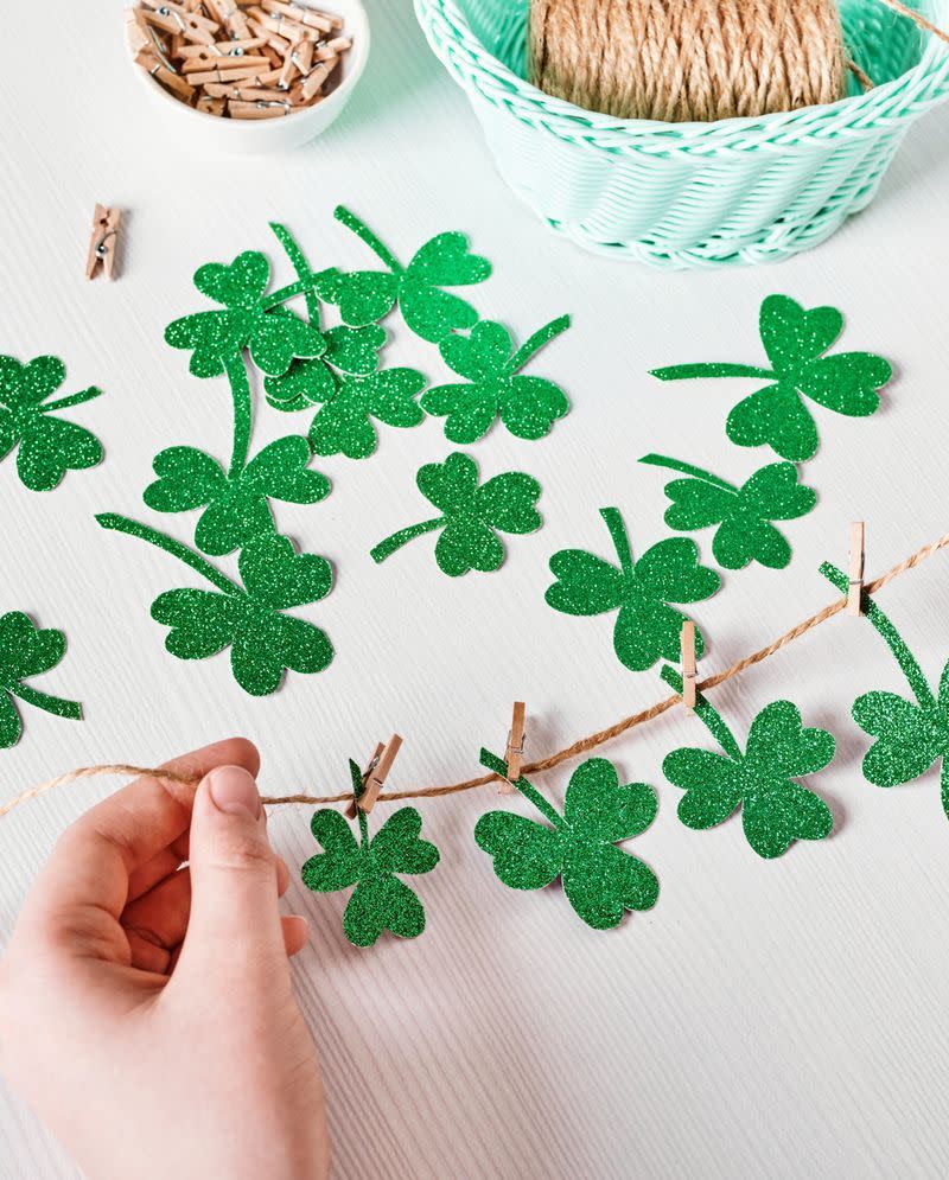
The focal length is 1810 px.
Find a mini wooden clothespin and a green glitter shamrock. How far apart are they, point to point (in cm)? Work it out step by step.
Mini wooden clothespin: at (857, 569), depth ≈ 50.0 cm
Green glitter shamrock: at (795, 378), depth ≈ 55.5 cm
Difference across the image ≈ 6.0 cm
Depth difference = 55.5 - 50.0 = 5.5 cm
Distance = √(difference across the image² + depth difference²) = √(6.0² + 5.5²) = 8.1 cm
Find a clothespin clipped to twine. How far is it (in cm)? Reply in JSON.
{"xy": [688, 664], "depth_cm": 50.0}
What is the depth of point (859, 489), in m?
0.54
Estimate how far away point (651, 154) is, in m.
0.50
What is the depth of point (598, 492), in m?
0.54
